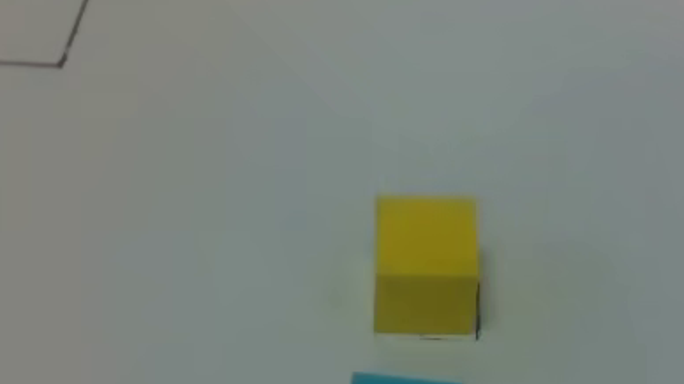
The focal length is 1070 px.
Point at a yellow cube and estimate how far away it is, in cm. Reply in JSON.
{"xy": [425, 235], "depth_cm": 42.2}
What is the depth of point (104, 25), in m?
0.542
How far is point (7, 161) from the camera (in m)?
0.479
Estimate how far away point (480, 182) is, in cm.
49.6
